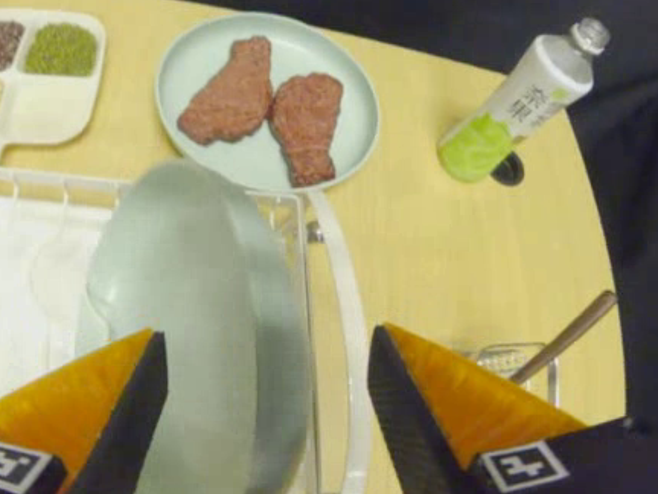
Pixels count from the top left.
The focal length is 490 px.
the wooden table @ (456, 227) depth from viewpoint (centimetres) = 47.1
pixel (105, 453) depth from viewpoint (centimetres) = 8.7
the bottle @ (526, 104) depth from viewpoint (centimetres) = 36.8
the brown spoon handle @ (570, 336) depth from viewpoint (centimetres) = 28.7
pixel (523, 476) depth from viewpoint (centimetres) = 7.7
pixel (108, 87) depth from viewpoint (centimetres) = 39.2
